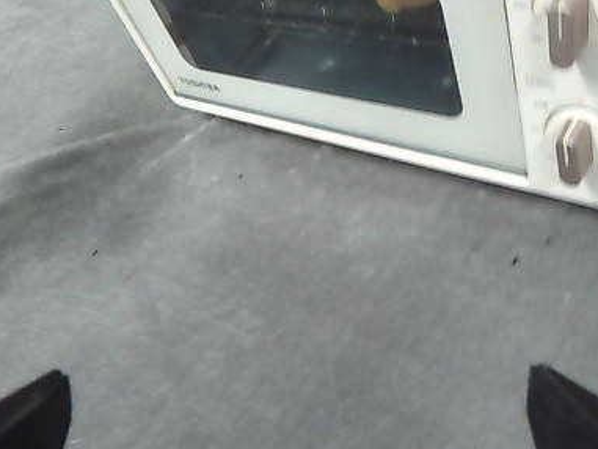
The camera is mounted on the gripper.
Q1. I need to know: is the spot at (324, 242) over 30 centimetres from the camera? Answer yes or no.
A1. Yes

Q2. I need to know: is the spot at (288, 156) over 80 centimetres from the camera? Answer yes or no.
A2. No

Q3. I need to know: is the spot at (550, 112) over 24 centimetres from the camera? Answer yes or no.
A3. Yes

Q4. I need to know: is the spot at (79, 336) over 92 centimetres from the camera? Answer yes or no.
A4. No

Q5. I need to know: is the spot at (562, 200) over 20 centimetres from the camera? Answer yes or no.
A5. Yes

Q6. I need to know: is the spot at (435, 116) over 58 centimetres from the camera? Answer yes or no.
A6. No

